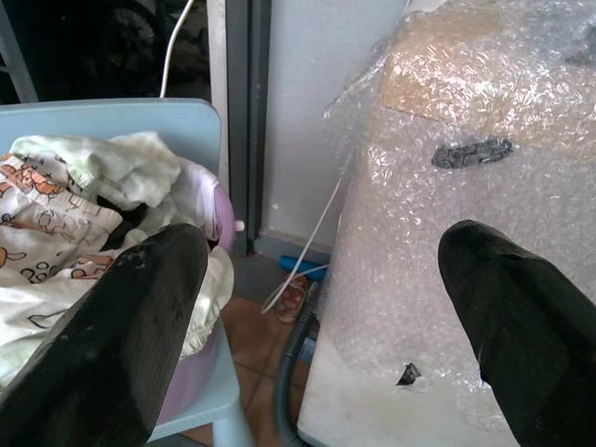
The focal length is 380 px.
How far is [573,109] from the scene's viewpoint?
258 millimetres

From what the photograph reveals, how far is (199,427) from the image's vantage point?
828 mm

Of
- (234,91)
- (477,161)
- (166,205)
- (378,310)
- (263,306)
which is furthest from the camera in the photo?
(263,306)

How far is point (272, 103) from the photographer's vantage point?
0.926 meters

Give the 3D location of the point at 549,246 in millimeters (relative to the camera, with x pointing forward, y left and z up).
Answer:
(297, -195, -20)

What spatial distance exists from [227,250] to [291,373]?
596mm

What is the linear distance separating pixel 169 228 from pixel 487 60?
0.879 feet

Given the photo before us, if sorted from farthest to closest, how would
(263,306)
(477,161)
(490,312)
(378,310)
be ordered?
1. (263,306)
2. (378,310)
3. (477,161)
4. (490,312)

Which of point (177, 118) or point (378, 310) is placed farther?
point (177, 118)

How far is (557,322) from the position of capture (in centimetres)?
6.0

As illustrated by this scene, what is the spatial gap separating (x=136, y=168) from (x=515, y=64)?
385 mm

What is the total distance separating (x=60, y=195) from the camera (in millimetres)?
377

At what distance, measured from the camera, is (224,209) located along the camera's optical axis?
47.9 centimetres

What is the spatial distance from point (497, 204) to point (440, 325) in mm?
134

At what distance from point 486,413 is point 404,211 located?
8.79 inches

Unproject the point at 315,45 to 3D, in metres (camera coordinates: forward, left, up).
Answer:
(0.829, -0.027, 0.388)

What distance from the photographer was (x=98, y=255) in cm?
31.4

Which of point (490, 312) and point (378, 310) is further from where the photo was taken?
point (378, 310)

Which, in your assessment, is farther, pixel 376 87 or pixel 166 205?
pixel 166 205

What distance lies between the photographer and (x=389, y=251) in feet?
1.165

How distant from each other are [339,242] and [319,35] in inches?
23.06

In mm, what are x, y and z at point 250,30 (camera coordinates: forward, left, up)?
(815, 115, 414)

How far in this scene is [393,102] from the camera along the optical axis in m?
0.301
